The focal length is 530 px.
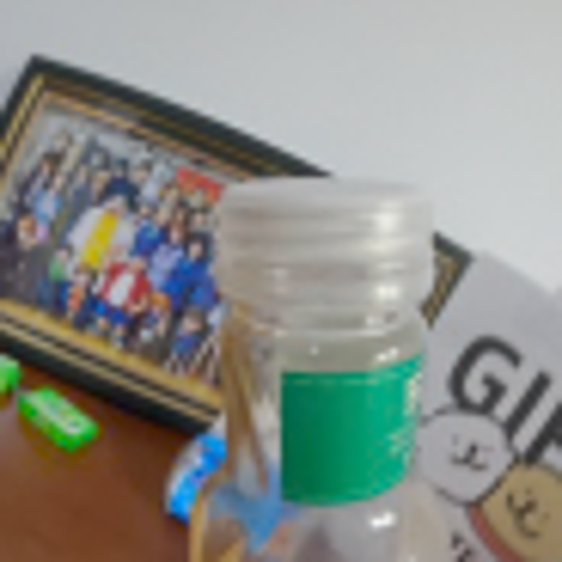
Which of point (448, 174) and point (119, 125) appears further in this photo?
point (448, 174)

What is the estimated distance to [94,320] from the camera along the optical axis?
0.60 m

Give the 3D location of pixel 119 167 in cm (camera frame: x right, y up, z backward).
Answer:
(-18.9, 13.8, -59.9)

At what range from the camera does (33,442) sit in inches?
18.28

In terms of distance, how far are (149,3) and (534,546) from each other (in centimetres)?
73.2

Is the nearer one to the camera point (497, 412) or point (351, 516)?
point (351, 516)

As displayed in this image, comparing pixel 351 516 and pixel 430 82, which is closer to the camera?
pixel 351 516

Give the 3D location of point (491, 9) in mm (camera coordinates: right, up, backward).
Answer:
(267, 381, -610)

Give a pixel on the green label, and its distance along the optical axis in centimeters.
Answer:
[351, 424], 8.0 centimeters

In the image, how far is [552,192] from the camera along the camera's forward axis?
65.5 centimetres

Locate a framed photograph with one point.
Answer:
(100, 241)

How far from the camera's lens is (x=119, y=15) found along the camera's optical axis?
0.60m

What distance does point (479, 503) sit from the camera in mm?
425

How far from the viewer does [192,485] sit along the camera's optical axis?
457mm

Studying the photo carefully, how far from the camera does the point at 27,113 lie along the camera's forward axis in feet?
1.88

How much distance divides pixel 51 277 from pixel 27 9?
0.38 meters

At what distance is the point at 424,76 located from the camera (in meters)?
0.63

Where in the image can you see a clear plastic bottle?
(320, 467)

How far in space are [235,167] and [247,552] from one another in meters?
0.56

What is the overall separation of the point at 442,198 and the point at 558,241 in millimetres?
182
